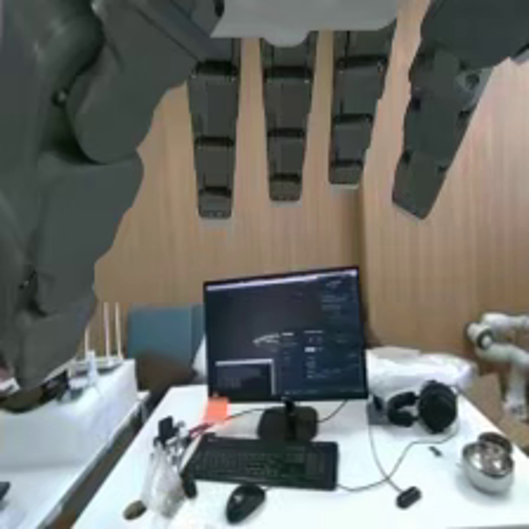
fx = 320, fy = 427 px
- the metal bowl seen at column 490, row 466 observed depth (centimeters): 78.5
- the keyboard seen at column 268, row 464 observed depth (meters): 0.928
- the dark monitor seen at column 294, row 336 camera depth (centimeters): 109.0
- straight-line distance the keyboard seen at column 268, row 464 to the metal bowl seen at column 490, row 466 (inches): 22.2
